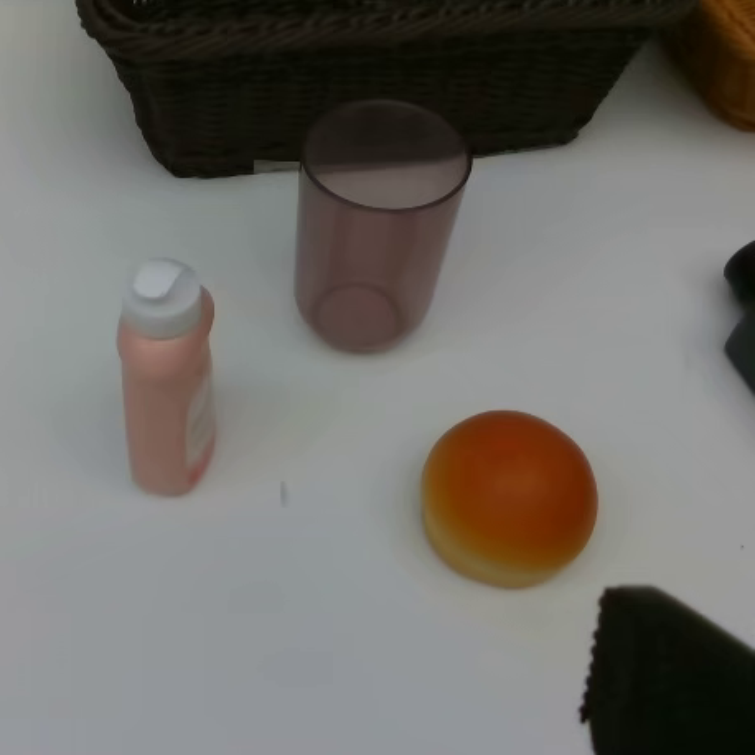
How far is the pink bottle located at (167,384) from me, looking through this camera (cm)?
approx. 35.3 cm
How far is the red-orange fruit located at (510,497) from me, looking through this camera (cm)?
approx. 36.9 cm
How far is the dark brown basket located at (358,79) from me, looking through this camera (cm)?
approx. 48.4 cm
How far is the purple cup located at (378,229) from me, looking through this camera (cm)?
approx. 38.7 cm
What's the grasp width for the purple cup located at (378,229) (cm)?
approx. 6.4 cm
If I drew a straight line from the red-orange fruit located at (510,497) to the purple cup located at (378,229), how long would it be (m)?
approx. 0.113 m
